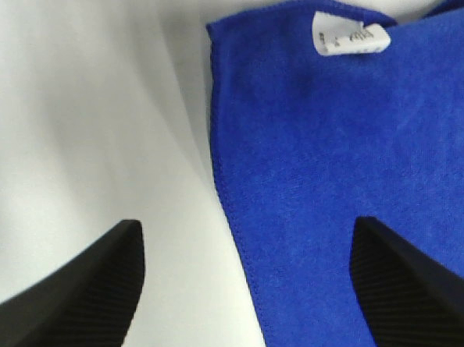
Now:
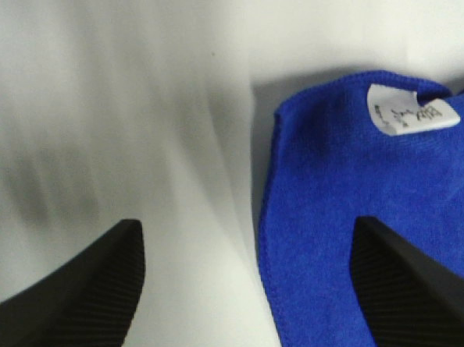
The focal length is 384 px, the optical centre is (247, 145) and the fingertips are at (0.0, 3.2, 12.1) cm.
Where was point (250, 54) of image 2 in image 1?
out of view
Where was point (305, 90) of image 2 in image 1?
[246, 11]
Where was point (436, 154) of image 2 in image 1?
[375, 79]
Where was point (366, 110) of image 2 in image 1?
[310, 37]
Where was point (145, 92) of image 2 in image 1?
[100, 17]
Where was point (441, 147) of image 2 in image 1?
[381, 73]
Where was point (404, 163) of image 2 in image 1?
[347, 89]
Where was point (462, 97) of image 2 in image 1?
[404, 26]
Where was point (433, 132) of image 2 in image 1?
[369, 55]
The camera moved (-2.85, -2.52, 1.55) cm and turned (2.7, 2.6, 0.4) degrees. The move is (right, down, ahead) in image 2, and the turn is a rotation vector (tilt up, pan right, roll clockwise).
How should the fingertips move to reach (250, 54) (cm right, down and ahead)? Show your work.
Same point in image 1: out of view, so can't triangulate
Estimated depth ≈ 14.2 cm
Right of the camera = (x - centre x) · depth / focal length = (250 - 247) · 14.2 / 384 = 0.1 cm
Down from the camera = (y - centre y) · depth / focal length = (54 - 145) · 14.2 / 384 = -3.4 cm
From the fingertips = (right, down, depth) - fingertips = (0.1, -3.4, 14.2) - (0.0, 3.2, 12.1) = (0.1, -6.6, 2.1) cm
Between the fingers? no
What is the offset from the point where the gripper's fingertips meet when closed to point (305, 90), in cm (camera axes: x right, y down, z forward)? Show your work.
Same point in image 1: (246, 11)
Lens distortion: small
With the camera's turn undone = (246, 11) rotated by (-2.7, -2.6, -0.4) degrees = (228, 31)
Parallax in x = 228 - 305 = -77 px
Pixels from centre = 228 - 247 = -19 px
Depth = (focal length · move right - pixels from centre · move ahead) / parallax = (384 · (-2.85) - (-19) · 1.55) / (-77) = (-1094.4 - (-29.45)) / (-77) = -1064.95 / (-77) = 13.8 cm
Right of the camera = (x - centre x) · depth / focal length = (305 - 247) · 13.8 / 384 = 2.1 cm
Down from the camera = (y - centre y) · depth / focal length = (90 - 145) · 13.8 / 384 = -2.0 cm
From the fingertips = (right, down, depth) - fingertips = (2.1, -2.0, 13.8) - (0.0, 3.2, 12.1) = (2.1, -5.2, 1.7) cm
Between the fingers? no
